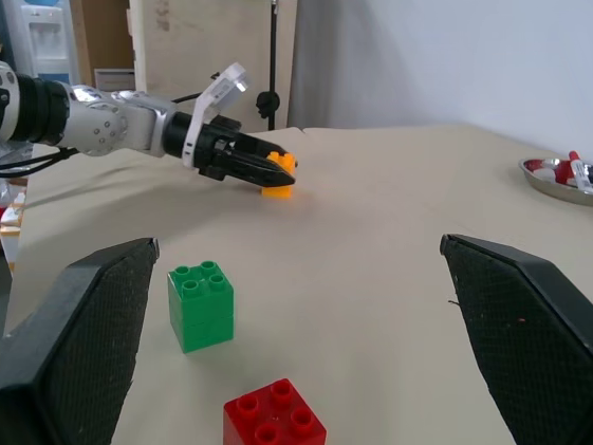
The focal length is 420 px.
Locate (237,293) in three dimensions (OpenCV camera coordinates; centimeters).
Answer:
(-4.3, 5.1, 30.2)

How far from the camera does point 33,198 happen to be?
40.1 cm

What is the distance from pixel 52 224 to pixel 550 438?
39.1cm

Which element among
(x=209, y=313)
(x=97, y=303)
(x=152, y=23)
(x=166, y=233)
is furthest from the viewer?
(x=152, y=23)

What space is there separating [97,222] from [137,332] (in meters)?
0.319

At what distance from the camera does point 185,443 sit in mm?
197

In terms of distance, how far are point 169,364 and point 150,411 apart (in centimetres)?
3.4

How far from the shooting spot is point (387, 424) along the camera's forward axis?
21.4cm

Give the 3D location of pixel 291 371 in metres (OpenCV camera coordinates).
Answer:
(-0.003, 0.087, 0.245)

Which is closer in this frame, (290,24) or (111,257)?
(111,257)

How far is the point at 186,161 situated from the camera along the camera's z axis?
42.4 cm

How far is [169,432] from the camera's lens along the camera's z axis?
0.658ft

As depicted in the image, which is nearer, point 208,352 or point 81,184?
point 208,352

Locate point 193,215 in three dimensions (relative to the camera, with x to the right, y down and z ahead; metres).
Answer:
(-0.099, -0.007, 0.401)

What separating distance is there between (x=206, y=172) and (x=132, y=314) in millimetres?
364

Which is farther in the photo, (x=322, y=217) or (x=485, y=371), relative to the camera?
(x=322, y=217)

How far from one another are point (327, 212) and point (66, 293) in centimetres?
37.8

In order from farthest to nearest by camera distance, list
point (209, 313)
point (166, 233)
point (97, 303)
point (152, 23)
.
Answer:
point (152, 23) → point (166, 233) → point (209, 313) → point (97, 303)

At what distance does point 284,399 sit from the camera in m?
0.175

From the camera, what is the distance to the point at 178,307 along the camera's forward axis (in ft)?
0.790

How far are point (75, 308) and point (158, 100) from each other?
1.333 ft

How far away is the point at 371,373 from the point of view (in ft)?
0.808

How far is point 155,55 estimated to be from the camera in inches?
37.42
